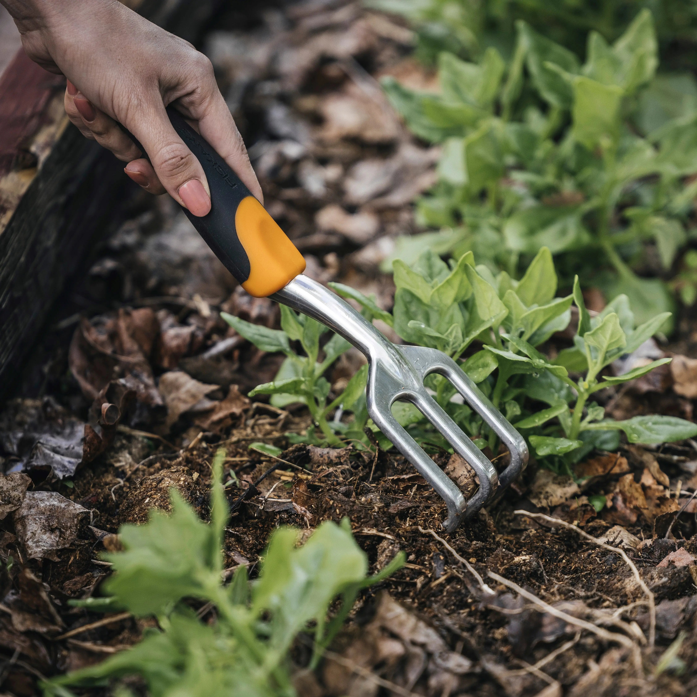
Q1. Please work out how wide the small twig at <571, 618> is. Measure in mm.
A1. Approx. 4 mm.

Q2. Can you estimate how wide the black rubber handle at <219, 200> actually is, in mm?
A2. Approx. 34 mm.

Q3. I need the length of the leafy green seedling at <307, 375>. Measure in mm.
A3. Approx. 98 mm.

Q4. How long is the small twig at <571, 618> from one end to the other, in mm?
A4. Approx. 74 mm.

